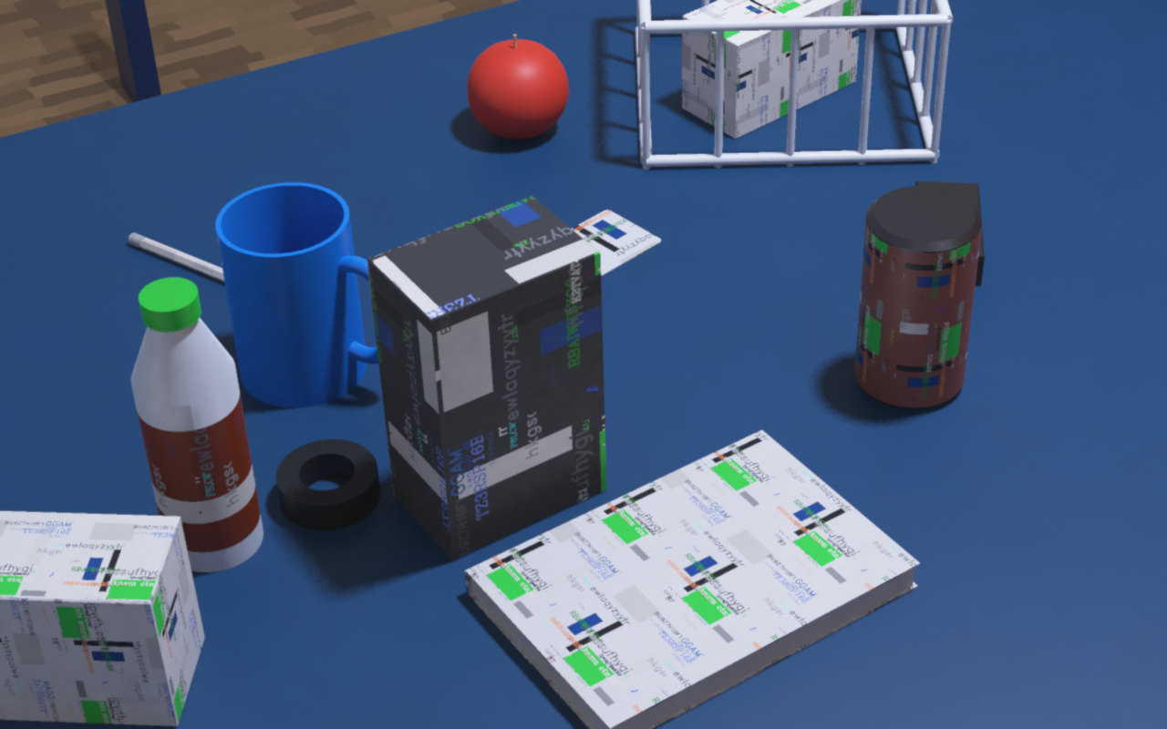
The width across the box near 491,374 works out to 0.12 metres.
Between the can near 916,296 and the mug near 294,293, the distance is 0.36 metres.
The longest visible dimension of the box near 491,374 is 0.18 metres.
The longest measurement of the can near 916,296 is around 0.13 metres.
